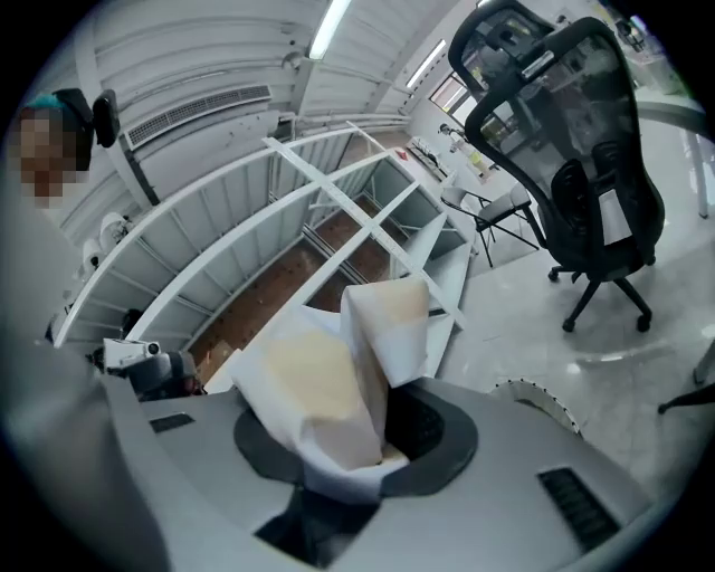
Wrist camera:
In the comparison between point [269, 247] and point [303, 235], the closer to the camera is point [269, 247].
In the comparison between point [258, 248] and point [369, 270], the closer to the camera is point [258, 248].
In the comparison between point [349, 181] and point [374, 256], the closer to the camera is point [349, 181].
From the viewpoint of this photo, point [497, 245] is 136 cm away.
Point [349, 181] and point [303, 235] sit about 61 cm from each other.
